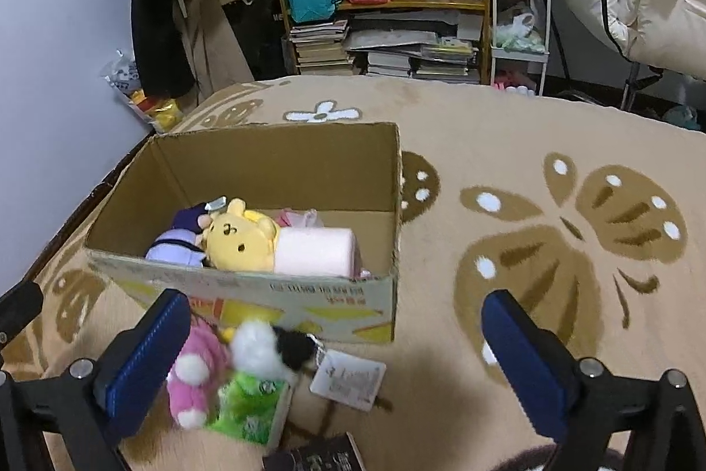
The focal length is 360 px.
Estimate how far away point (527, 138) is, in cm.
42.5
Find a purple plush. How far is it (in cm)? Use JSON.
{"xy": [177, 238], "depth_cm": 29.5}
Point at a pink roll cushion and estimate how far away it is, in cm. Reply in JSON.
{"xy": [318, 253], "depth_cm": 21.8}
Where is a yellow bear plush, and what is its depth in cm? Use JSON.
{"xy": [240, 244], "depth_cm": 28.5}
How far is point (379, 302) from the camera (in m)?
0.208
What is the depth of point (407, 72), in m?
1.165
